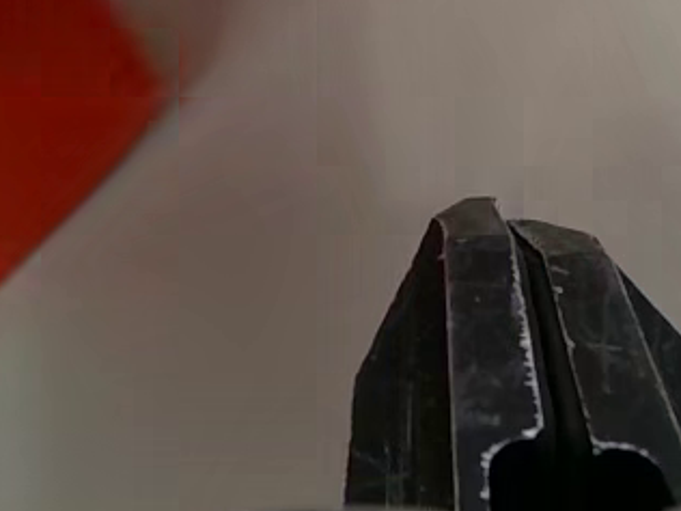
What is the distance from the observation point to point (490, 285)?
0.072 metres

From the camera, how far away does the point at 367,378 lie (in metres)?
0.071

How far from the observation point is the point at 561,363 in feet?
0.220

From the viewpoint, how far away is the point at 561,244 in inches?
3.03

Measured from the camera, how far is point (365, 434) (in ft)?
0.220

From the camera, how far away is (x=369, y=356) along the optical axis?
74mm

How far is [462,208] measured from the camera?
0.274 ft

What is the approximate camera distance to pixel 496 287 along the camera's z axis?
0.236 feet
